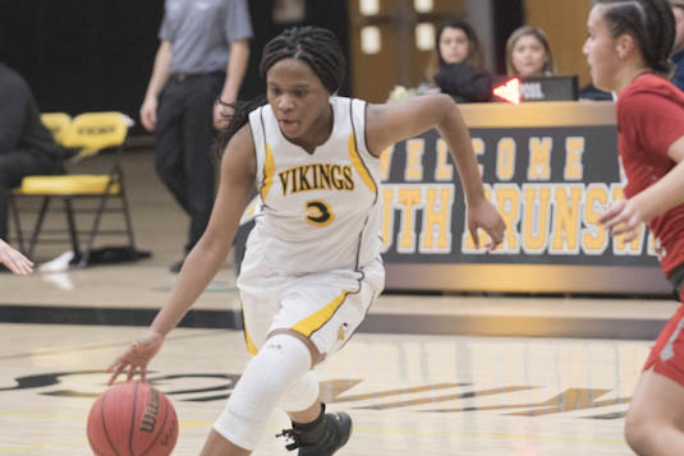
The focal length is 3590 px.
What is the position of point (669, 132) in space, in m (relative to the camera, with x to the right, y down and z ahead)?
(0.71, -0.21, 7.75)

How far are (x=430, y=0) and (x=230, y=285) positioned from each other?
24.1 m

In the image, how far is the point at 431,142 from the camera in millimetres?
18704

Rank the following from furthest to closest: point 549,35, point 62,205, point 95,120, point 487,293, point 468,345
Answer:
point 549,35, point 62,205, point 95,120, point 487,293, point 468,345

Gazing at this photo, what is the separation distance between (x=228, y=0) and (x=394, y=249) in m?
2.54

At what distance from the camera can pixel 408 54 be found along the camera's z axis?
44.8 metres

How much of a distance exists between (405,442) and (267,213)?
8.98 ft

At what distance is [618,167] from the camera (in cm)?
1747

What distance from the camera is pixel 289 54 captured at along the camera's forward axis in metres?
9.22

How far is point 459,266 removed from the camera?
737 inches

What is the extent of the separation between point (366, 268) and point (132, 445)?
857mm

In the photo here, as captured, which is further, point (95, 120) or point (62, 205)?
point (62, 205)

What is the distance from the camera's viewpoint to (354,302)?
9433 mm

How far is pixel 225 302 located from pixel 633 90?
11706 millimetres

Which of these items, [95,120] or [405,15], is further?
[405,15]

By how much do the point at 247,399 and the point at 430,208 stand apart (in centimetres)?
1001

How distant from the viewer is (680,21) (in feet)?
63.4

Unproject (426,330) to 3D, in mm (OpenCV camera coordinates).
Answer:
(398, 482, 16946)

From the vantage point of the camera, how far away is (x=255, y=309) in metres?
9.70

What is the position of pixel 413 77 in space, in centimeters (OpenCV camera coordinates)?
(89, -187, 4451)

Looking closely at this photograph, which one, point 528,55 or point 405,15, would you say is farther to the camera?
point 405,15

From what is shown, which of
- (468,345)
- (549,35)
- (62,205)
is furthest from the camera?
(549,35)

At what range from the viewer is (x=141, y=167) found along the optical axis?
41326 mm
